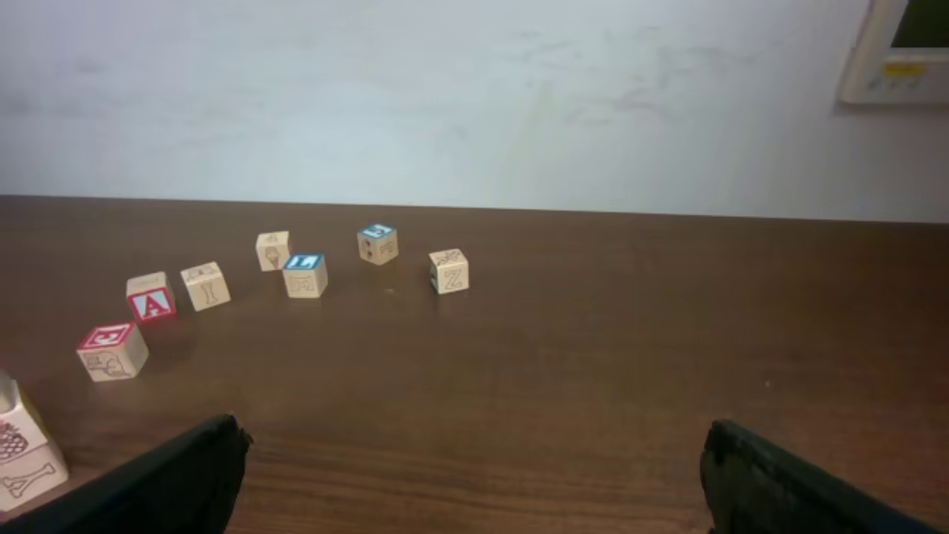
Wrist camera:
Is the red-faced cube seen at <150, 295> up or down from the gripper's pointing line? down
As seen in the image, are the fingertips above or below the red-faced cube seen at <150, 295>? below
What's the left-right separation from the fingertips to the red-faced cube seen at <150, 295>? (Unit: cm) left 28
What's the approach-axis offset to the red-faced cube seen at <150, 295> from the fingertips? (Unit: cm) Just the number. 29
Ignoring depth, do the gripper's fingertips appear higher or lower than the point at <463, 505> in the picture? higher
